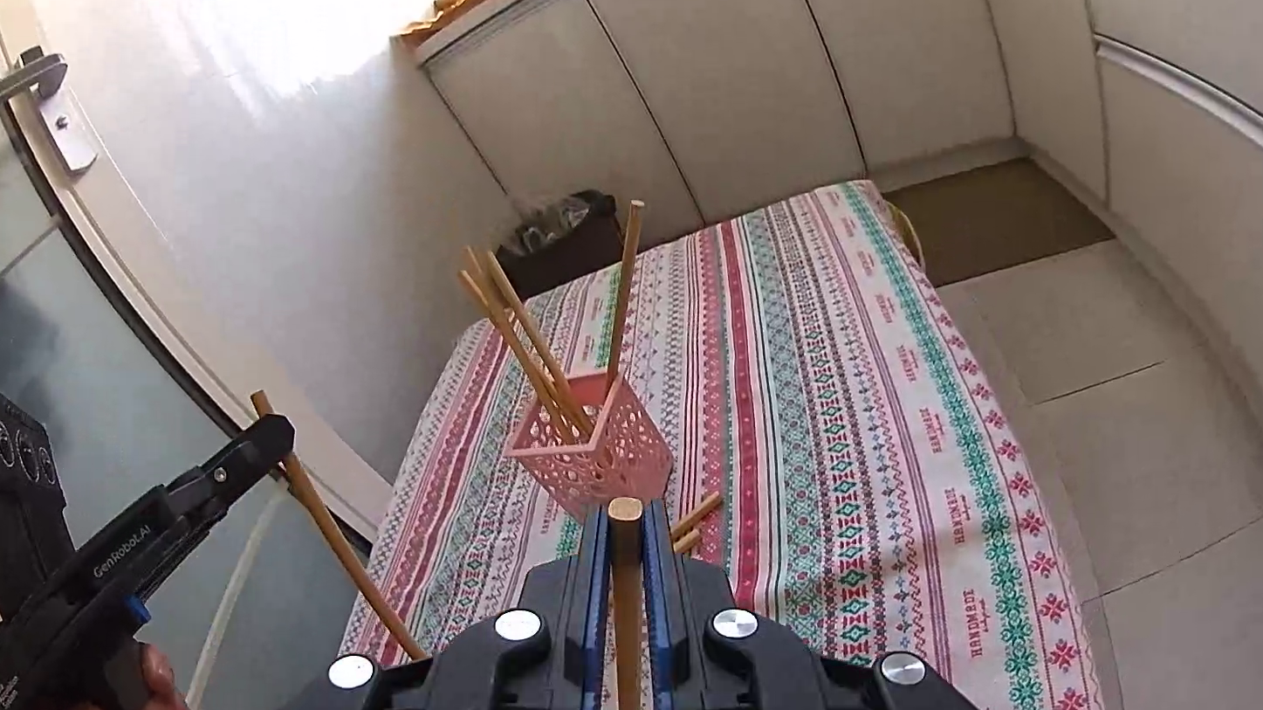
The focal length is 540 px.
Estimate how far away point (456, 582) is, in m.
0.430
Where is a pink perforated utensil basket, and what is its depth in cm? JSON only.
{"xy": [623, 457], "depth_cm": 35.9}
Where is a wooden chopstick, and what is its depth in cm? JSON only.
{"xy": [623, 302], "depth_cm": 33.2}
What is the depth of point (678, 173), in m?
1.106
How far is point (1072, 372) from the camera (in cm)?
57.3
